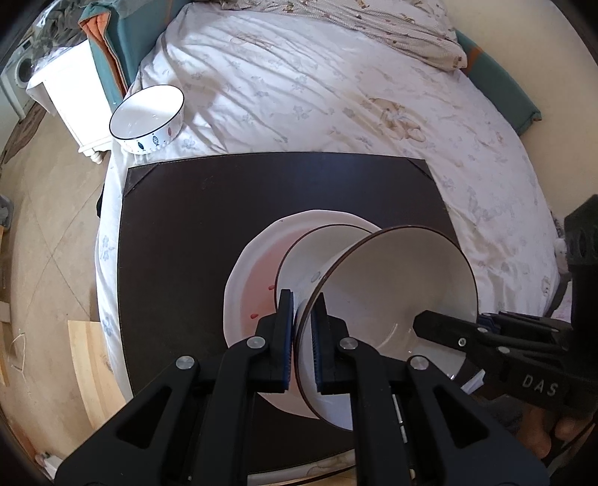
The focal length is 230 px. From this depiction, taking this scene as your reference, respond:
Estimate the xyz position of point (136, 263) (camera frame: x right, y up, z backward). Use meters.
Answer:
(-0.178, -0.026, -0.204)

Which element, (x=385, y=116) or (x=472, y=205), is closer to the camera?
(x=472, y=205)

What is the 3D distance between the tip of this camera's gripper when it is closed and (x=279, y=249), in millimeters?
87

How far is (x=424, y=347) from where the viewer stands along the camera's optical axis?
0.138 metres

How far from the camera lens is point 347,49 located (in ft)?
1.553

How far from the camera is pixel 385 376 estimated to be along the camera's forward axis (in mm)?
59

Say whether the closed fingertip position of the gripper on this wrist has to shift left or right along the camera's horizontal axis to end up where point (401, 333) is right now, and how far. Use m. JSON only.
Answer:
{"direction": "right", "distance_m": 0.074}

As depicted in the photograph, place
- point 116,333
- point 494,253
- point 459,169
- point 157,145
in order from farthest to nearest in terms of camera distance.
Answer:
point 459,169
point 494,253
point 157,145
point 116,333

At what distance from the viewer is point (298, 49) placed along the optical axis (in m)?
0.415

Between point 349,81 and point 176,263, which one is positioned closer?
point 176,263

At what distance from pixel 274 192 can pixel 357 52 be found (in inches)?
21.63

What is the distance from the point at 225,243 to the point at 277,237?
6.6 centimetres

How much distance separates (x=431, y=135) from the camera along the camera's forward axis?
39.1 cm

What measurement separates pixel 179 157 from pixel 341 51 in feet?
1.709

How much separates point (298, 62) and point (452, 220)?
0.442m

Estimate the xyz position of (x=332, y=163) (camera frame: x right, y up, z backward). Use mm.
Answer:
(44, 108, -309)

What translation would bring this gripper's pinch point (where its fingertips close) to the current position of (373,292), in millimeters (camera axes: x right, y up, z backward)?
(46, 2, -7)

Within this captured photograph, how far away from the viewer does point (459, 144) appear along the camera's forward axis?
0.413m

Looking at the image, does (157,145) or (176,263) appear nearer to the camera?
(176,263)

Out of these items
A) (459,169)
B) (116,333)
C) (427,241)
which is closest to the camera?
(427,241)

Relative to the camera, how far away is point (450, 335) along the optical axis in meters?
0.110

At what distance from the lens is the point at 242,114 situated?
308 millimetres

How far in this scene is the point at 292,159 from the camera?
0.295 m

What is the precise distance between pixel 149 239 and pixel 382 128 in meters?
0.409

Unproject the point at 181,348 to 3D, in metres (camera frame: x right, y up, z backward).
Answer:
(-0.117, -0.107, -0.187)

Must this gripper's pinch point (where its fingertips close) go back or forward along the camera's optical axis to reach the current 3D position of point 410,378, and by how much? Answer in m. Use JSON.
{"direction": "back", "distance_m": 0.073}

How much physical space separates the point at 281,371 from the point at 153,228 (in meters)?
0.228
